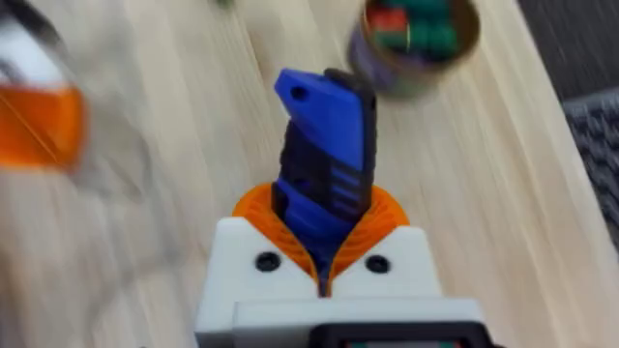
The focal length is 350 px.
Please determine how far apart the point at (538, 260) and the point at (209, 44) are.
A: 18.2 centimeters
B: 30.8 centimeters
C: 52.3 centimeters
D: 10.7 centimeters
C
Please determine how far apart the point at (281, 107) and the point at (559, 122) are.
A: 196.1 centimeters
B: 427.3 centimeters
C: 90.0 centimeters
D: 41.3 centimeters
D
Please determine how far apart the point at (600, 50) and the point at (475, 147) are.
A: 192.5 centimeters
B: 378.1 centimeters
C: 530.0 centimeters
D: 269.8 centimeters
A
